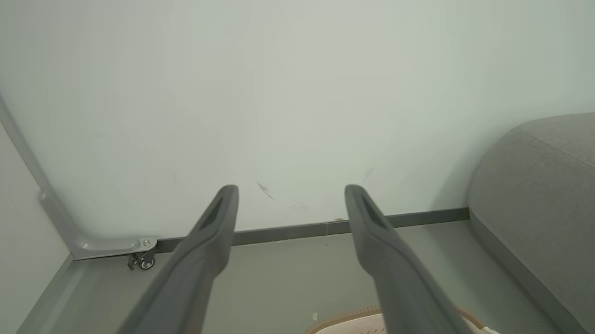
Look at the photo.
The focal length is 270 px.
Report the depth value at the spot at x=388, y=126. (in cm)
Looks like 58.9 cm.
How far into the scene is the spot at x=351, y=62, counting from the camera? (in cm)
51.0 cm from the camera.
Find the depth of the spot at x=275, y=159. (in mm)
Around 610 mm.
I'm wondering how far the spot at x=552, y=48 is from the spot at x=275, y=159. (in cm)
The distance is about 62.7 cm.
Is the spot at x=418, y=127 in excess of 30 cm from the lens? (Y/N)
Y
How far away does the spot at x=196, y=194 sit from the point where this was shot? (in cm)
The depth is 63.9 cm.
